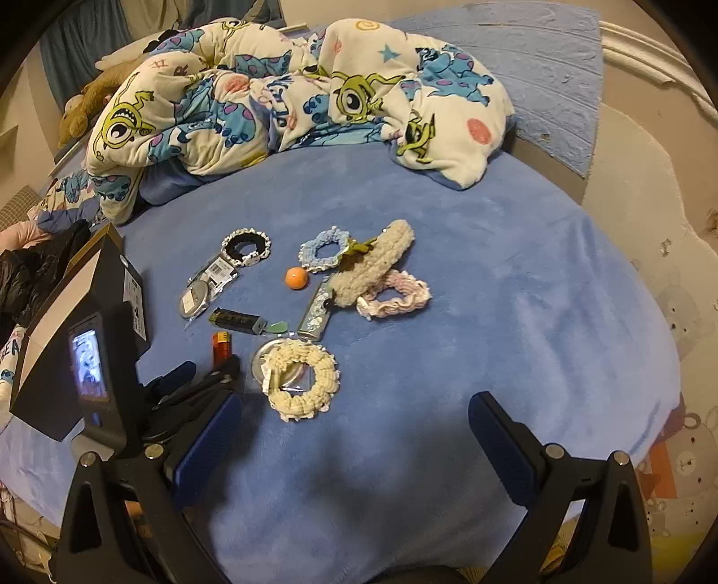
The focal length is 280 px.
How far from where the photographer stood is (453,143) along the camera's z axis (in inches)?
13.97

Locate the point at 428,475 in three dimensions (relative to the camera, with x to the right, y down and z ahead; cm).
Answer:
(5.4, 11.8, 16.7)

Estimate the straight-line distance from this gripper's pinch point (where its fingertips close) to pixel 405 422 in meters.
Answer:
0.09

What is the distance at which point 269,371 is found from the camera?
0.738 ft

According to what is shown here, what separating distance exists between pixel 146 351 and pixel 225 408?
1.022 ft

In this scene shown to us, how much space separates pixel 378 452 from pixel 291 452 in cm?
7.0

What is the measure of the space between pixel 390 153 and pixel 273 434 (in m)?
0.49

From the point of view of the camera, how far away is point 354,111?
0.57 meters

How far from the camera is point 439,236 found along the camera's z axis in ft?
0.99

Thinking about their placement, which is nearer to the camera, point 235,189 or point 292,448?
point 292,448

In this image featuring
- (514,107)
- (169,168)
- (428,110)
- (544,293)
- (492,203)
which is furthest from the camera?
(169,168)

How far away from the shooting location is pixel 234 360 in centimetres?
24.9

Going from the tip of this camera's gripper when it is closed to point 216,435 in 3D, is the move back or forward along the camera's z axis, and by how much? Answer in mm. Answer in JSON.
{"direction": "back", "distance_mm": 48}

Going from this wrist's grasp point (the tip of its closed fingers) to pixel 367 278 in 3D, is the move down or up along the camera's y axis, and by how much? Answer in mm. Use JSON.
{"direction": "up", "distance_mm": 65}

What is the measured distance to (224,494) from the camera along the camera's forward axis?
0.591 feet

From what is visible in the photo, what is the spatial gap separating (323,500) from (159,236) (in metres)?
0.63

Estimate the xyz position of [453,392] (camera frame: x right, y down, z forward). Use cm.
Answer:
(7.8, 6.5, 19.9)

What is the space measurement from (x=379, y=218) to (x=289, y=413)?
26.0cm

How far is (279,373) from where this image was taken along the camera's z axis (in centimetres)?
22.6

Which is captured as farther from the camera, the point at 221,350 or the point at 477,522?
the point at 221,350

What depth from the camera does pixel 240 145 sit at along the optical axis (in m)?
0.57

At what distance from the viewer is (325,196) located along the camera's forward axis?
16.26 inches

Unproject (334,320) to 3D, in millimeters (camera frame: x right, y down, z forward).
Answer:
(-18, 9, 263)

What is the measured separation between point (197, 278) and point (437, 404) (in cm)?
33.7

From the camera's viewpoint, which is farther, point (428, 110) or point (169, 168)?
point (169, 168)

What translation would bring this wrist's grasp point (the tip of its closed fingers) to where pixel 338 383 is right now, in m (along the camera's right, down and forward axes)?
(-0.014, 0.025, 0.095)

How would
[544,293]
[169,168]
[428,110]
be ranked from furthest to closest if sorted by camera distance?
[169,168] > [428,110] > [544,293]
